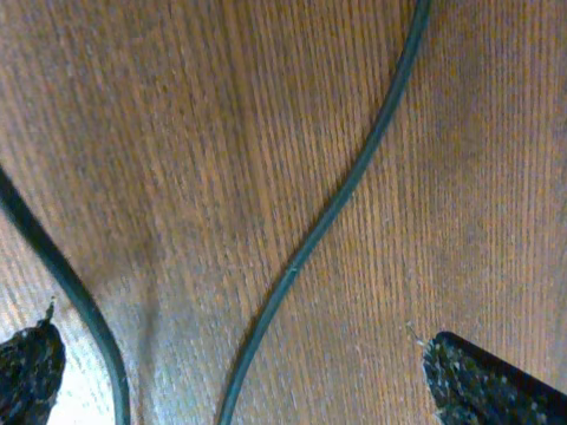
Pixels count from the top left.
Question: Estimate the camera's range to the spot at (176, 215). No need to be exact.
Answer: 0.10m.

Question: Distance, the spot at (444, 316) to the spot at (176, 215)? No need to be exact.
Answer: 0.10m.

Question: If I'm looking through this camera, how far away is the spot at (444, 316)? No need to be exact.
Answer: 0.14m.

Question: What distance is the spot at (247, 76) from the camera at? No need to be exact.
Answer: 0.10m.

Question: In this image, which is closer: the spot at (512, 372) or the spot at (21, 307)?
Answer: The spot at (512, 372).

